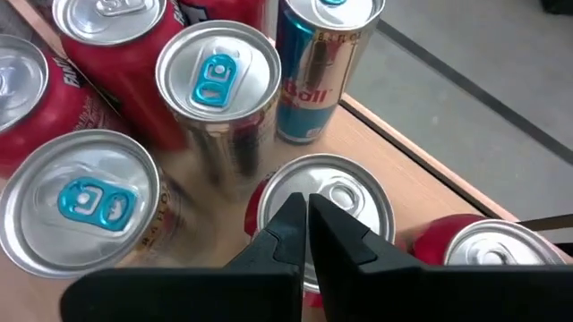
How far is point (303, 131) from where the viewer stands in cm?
22.9

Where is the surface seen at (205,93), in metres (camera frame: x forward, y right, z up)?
(0.119, -0.033, 0.026)

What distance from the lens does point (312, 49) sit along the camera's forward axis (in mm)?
147

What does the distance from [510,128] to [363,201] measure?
1644 mm

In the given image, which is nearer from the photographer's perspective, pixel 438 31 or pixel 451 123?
pixel 451 123

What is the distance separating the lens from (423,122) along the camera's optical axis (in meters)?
1.351

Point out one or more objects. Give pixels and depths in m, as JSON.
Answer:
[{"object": "Red Bull can", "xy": [315, 72], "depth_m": 0.162}]

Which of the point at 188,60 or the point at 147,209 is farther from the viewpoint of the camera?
the point at 188,60

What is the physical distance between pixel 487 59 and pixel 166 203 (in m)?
1.888

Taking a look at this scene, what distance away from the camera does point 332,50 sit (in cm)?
14.6

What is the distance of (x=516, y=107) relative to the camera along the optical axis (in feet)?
4.678

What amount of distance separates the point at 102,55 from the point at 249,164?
91mm

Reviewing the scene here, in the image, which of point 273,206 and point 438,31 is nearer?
point 273,206

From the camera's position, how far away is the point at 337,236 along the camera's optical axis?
7.1 cm

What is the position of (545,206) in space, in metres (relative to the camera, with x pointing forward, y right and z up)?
(1.232, 1.119, -0.207)

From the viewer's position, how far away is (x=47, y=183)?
0.100 meters

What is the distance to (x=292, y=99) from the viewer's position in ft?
0.634

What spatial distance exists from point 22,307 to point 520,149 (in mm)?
1716
